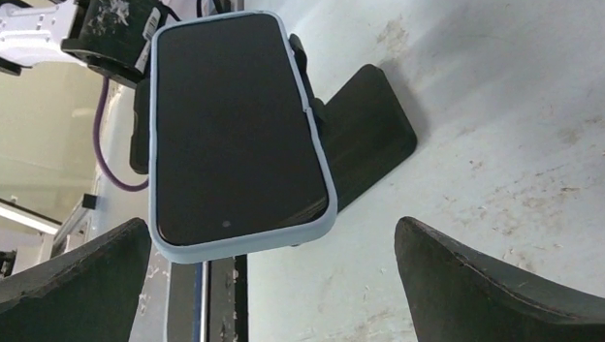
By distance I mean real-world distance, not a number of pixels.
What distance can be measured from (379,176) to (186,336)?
9.16 inches

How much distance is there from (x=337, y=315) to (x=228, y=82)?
0.459ft

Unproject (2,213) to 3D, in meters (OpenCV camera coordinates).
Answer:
(-1.280, 0.182, 1.673)

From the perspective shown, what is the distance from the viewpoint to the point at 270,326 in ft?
0.912

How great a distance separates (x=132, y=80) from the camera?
389 mm

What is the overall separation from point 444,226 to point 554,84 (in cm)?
7.4

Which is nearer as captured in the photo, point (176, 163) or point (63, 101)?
point (176, 163)

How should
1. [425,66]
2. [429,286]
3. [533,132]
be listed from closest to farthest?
[429,286]
[533,132]
[425,66]

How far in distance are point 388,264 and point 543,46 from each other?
121mm

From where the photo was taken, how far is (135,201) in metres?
0.580

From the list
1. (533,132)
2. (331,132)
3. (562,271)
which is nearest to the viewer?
(562,271)

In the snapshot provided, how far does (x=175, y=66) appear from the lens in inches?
8.51

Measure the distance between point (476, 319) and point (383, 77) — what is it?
0.182m

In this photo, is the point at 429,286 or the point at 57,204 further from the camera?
the point at 57,204

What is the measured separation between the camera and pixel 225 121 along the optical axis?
19.0 centimetres

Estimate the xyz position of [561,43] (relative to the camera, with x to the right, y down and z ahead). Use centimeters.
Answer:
(10.7, -5.3, 17.9)

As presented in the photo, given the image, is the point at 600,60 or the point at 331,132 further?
the point at 331,132

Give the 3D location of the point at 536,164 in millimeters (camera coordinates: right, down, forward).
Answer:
(94, -3, 174)

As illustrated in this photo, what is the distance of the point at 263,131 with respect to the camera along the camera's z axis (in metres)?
0.187

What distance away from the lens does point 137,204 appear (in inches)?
22.47

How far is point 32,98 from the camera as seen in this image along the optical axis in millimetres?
1469

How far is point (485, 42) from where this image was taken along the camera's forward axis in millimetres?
208

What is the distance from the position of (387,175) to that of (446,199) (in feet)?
0.131
